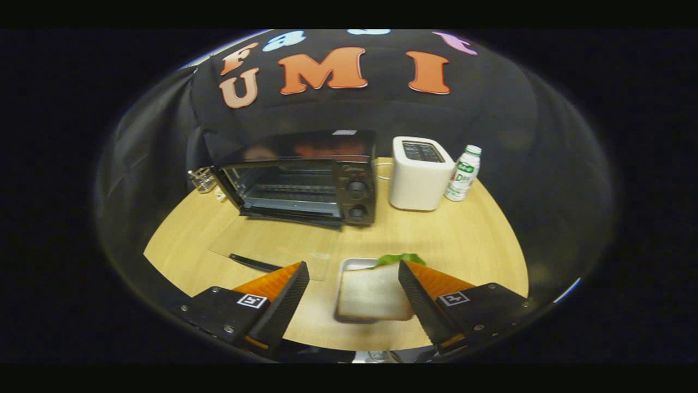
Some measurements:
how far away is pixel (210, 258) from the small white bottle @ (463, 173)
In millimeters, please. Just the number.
693
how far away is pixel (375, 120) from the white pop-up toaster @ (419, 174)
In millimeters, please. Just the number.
428
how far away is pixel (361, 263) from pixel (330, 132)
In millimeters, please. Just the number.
348
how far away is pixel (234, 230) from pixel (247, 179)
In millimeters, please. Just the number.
165
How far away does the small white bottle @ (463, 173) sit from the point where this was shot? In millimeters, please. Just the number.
376
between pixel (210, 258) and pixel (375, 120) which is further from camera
pixel (375, 120)
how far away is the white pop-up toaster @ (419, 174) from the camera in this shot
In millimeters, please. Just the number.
336
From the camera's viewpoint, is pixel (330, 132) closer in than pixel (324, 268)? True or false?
False.
